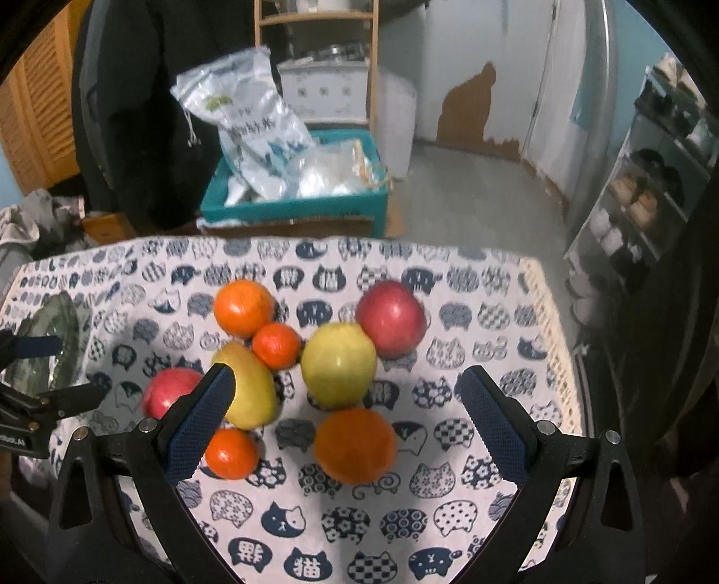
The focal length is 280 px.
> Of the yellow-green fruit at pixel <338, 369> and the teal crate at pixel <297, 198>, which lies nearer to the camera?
the yellow-green fruit
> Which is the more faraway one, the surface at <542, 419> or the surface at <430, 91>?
the surface at <430, 91>
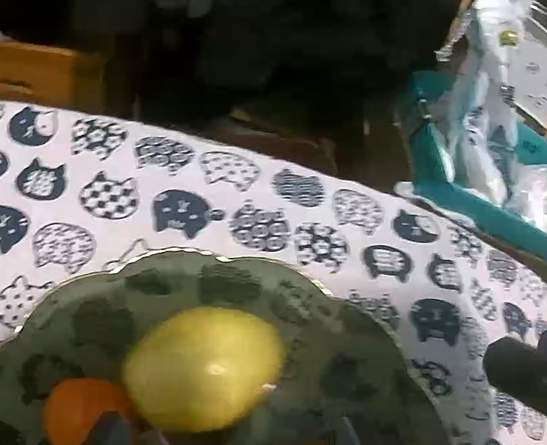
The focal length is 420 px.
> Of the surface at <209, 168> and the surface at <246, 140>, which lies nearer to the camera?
the surface at <209, 168>
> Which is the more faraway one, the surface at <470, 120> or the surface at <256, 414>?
the surface at <470, 120>
